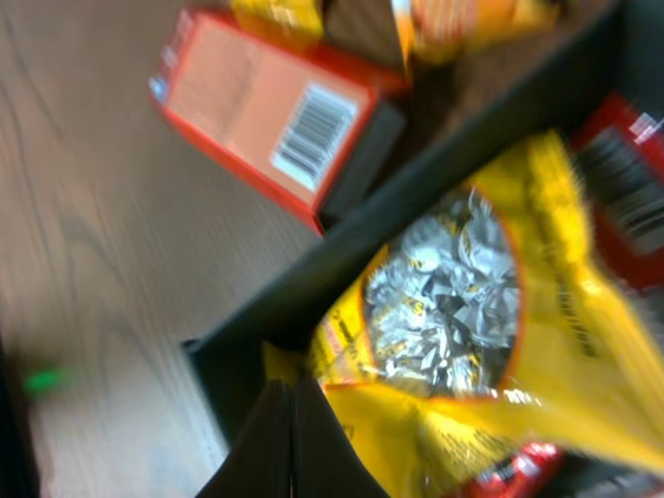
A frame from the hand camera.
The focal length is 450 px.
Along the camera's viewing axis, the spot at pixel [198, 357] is 17.9 centimeters out.
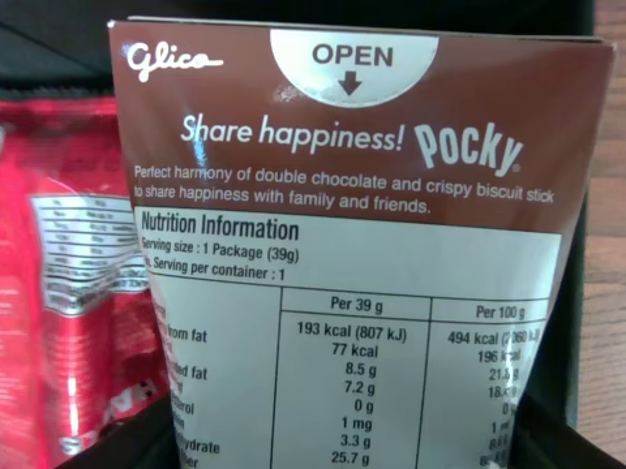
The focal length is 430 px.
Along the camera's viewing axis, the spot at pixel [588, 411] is 18.5 centimeters out.
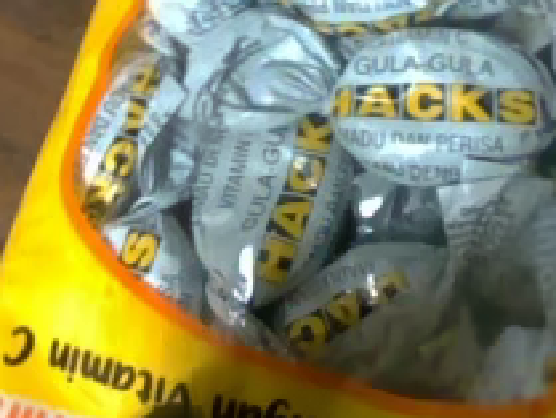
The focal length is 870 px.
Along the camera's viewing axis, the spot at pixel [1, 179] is 13.3 centimeters out.
